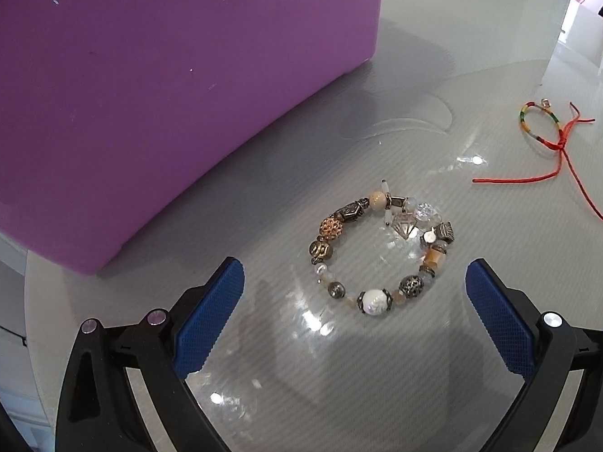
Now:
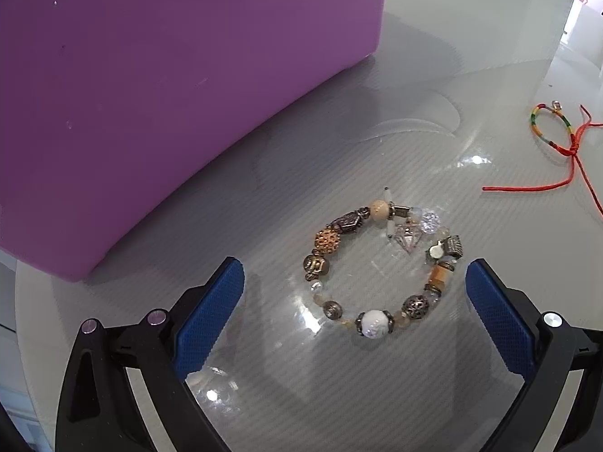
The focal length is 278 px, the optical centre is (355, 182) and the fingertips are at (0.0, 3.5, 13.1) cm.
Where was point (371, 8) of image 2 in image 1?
[367, 16]
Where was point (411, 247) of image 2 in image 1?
[406, 233]
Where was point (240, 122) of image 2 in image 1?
[250, 122]
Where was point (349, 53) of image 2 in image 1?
[347, 58]
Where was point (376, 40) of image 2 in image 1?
[373, 46]
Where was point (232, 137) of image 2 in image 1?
[243, 136]
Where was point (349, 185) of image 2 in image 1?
[350, 179]
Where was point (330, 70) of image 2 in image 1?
[331, 75]
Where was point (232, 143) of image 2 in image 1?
[243, 142]
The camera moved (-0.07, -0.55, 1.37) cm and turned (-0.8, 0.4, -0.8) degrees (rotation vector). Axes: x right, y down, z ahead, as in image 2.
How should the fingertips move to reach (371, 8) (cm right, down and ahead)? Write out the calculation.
In image 1: (367, 16)
Lens distortion: too large to triangulate
Estimated depth ≈ 15.8 cm
Right of the camera ≈ 1.1 cm
Down from the camera ≈ -11.6 cm
From the fingertips = (right, down, depth) − fingertips = (1.1, -11.6, 15.8) − (0.0, 3.5, 13.1) = (1.1, -15.1, 2.7) cm
If I closed now, would that point be between the fingertips? no
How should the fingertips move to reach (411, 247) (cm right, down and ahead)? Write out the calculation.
In image 1: (406, 233)
Lens distortion: too large to triangulate
Estimated depth ≈ 11.9 cm
Right of the camera ≈ 2.5 cm
Down from the camera ≈ 2.9 cm
From the fingertips = (right, down, depth) − fingertips = (2.5, 2.9, 11.9) − (0.0, 3.5, 13.1) = (2.5, -0.6, -1.2) cm
If I closed now, would that point be between the fingertips? maybe
